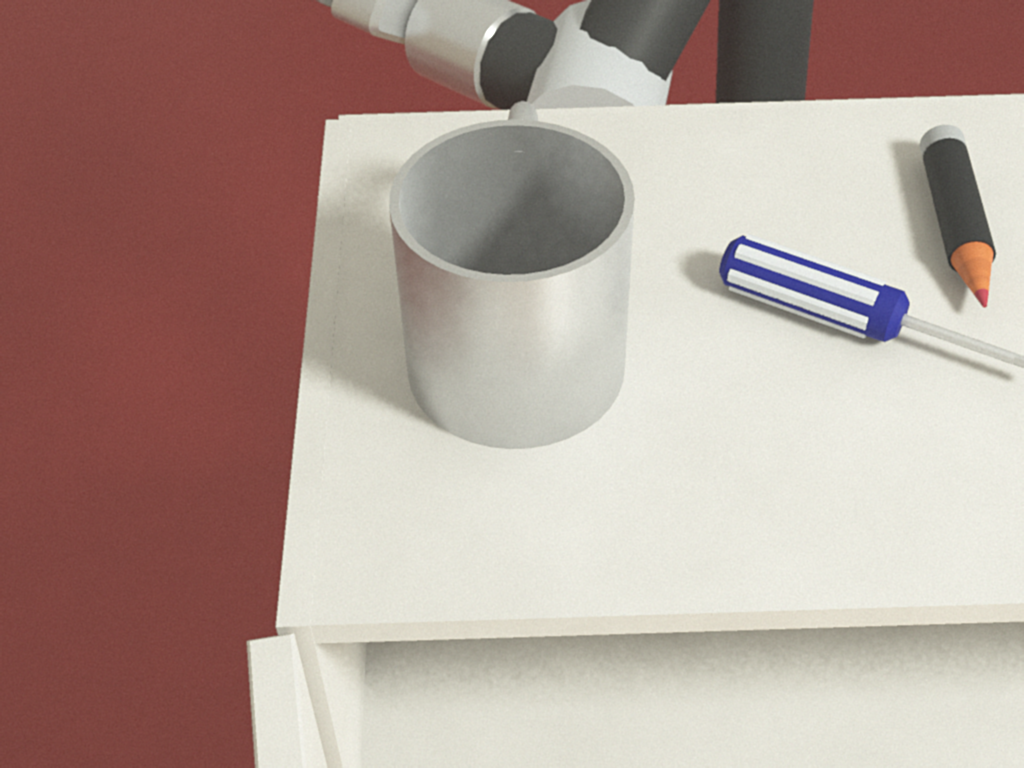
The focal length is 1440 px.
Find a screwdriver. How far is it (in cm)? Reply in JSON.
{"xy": [832, 294], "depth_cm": 49.5}
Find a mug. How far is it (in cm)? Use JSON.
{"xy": [519, 327], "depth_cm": 43.1}
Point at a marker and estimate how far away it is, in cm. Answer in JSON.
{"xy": [959, 208], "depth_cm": 52.4}
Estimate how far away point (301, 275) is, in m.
2.600
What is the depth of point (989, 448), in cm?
47.1
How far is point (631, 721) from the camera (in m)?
0.562
